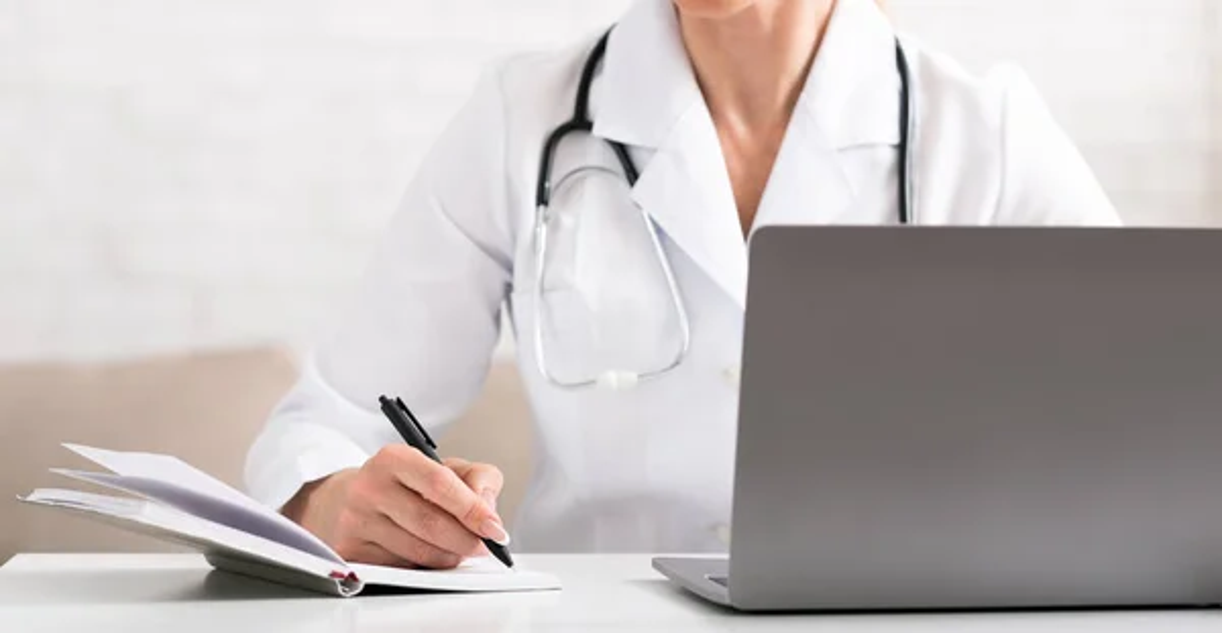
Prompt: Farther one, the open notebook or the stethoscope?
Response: The stethoscope.

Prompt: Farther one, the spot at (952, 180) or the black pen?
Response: The spot at (952, 180).

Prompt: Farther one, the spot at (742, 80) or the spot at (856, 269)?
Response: The spot at (742, 80).

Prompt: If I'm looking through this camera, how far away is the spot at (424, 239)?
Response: 193 centimetres.

